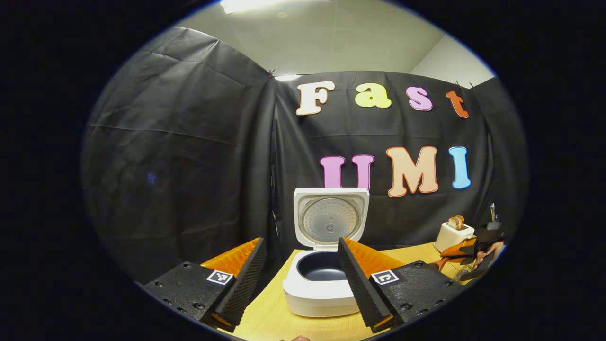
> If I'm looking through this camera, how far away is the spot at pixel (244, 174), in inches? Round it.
30 inches
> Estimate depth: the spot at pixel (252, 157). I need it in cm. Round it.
83 centimetres
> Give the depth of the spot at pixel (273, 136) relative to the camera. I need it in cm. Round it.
101 centimetres
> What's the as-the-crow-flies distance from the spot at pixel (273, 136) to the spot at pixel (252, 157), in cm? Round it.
28 centimetres
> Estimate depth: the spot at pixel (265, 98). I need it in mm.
950 millimetres
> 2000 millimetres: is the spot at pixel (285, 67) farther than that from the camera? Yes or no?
no
